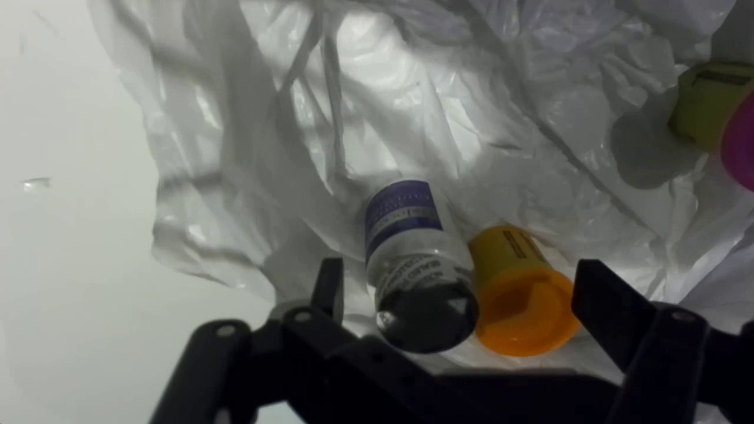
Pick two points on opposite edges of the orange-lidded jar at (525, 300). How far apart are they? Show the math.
True size ≈ 6.4 cm
Edges: (520, 229), (529, 356)
Apparent size = √((529 - 520)² + (356 - 229)²) = 127 px
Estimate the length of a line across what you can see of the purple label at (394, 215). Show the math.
True size ≈ 3.4 cm
Edges: (365, 229), (433, 199)
Apparent size = √((433 - 365)² + (229 - 199)²) = 74 px
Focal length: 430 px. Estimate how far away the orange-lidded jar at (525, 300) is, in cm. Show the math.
Depth = focal length · true size / apparent size = 430 · 6.4 / 127 = 21.7 cm
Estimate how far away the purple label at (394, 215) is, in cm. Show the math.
Depth = focal length · true size / apparent size = 430 · 3.4 / 74 = 19.8 cm
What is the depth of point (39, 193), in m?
0.23
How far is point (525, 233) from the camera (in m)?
0.23
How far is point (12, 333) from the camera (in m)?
0.28
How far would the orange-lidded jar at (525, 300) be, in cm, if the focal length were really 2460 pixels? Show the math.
Depth = focal length · true size / apparent size = 2460 · 6.4 / 127 = 124.0 cm
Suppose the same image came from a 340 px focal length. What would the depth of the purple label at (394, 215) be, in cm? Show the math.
Depth = focal length · true size / apparent size = 340 · 3.4 / 74 = 15.6 cm
